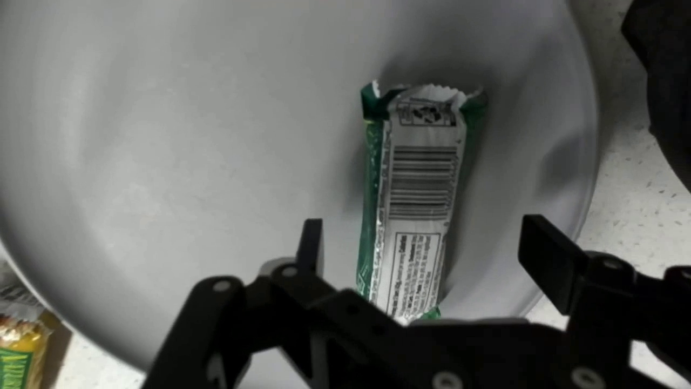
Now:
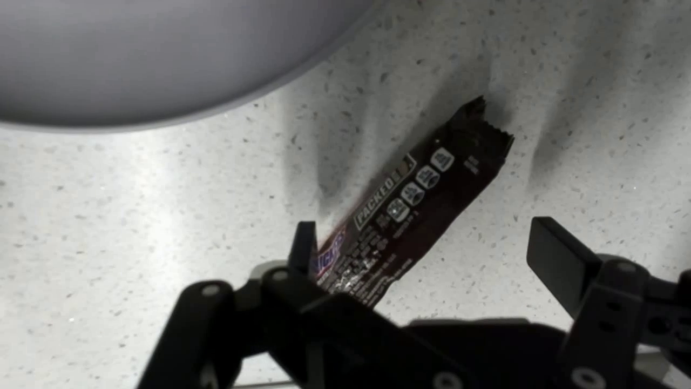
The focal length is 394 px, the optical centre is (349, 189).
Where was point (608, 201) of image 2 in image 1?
out of view
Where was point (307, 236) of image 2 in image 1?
on the gripper
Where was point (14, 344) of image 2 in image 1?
out of view
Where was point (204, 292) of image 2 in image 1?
on the gripper
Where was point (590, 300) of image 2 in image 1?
on the gripper
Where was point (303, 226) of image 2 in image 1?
on the gripper
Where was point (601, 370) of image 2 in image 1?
on the gripper
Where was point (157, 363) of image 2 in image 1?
on the gripper
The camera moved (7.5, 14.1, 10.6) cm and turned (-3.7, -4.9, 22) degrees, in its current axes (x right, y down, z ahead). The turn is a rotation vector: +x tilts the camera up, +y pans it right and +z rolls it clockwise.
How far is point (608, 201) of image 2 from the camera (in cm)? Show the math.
Match in image 1: out of view, so can't triangulate
Estimated depth ≈ 19.8 cm
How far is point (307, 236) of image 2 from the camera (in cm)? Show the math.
Match in image 1: it moves with the camera, so can't triangulate
Estimated depth ≈ 14.1 cm
